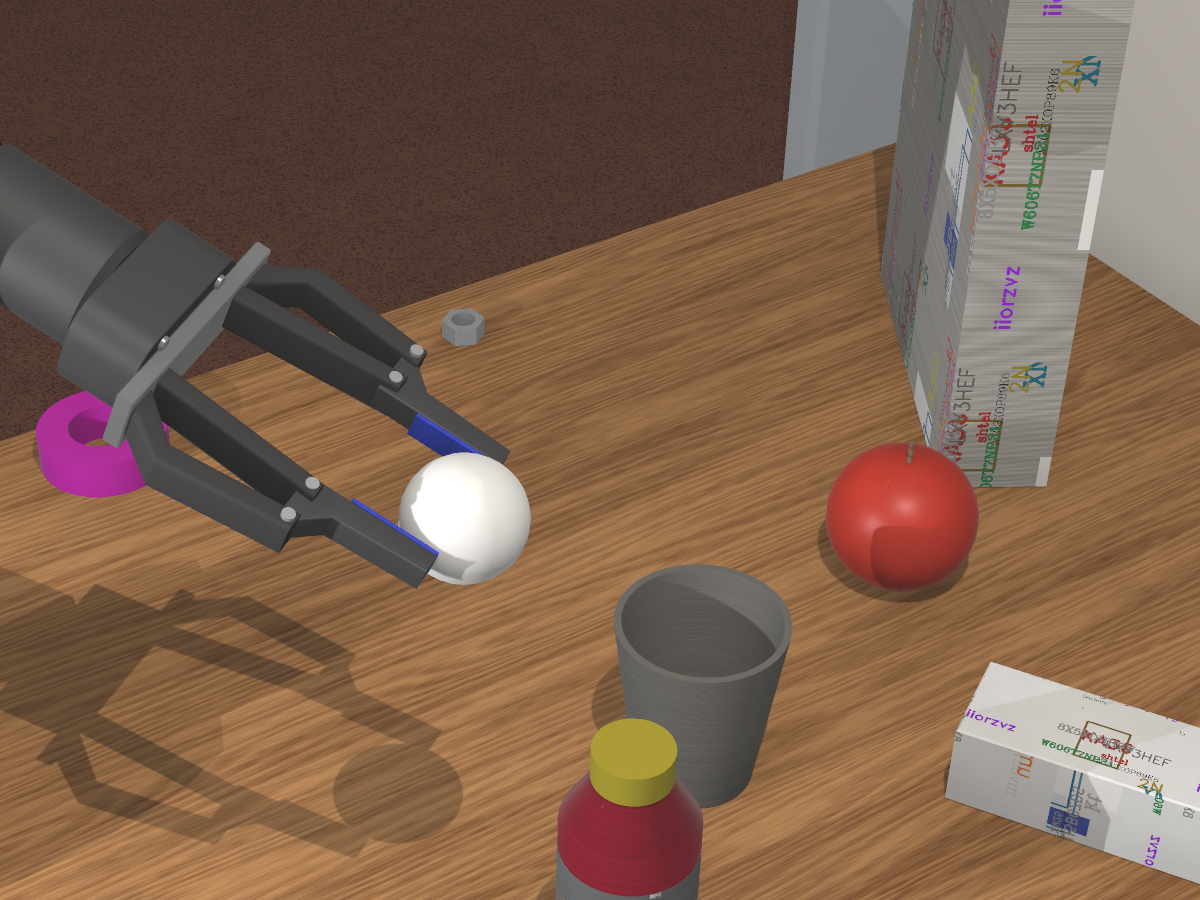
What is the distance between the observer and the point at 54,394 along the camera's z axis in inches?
98.31

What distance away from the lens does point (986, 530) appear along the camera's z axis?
107.6cm

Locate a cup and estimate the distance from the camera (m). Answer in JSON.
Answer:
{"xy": [707, 643], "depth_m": 0.942}

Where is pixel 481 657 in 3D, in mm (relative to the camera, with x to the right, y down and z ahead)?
(-52, 90, 996)

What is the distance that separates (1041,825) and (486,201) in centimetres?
200.4

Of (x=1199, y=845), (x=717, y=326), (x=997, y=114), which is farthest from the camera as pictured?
(x=717, y=326)

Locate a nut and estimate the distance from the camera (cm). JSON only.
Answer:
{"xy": [463, 327], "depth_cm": 118.1}

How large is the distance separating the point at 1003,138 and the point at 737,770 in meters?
0.296

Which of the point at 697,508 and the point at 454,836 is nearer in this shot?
the point at 454,836

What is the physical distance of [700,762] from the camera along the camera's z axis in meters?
0.906

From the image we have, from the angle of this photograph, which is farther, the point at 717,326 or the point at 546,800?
the point at 717,326

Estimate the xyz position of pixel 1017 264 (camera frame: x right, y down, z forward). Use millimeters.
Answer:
(187, -83, 1025)

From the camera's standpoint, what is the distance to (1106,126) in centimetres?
98.4

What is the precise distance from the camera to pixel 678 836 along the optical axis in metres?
0.798

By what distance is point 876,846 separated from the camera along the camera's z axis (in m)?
0.914

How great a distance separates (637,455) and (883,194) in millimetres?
292

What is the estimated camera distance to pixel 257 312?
2.465 ft

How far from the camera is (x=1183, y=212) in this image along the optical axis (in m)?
1.202

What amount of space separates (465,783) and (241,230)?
1.921m
